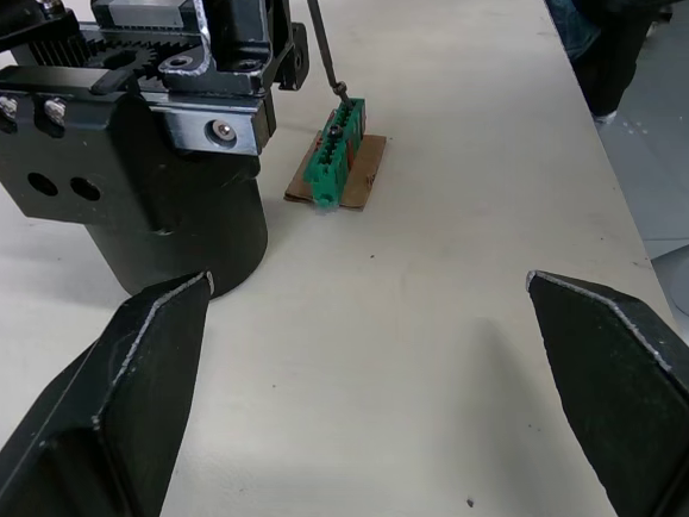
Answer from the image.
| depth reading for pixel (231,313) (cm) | 13 |
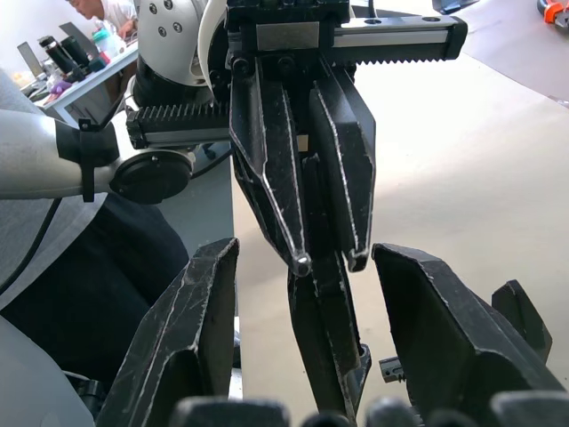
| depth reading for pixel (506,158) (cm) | 35 |
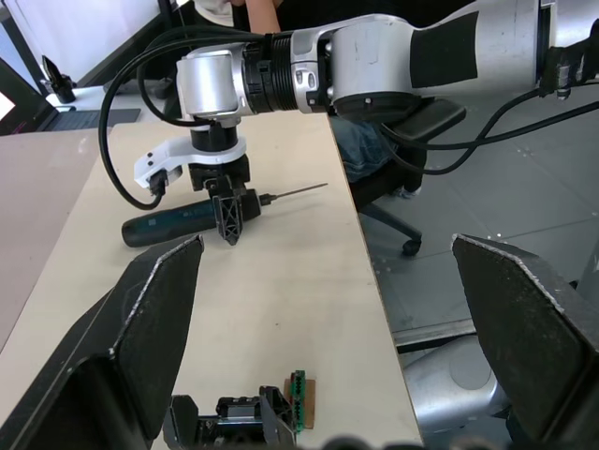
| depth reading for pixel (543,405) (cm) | 7 |
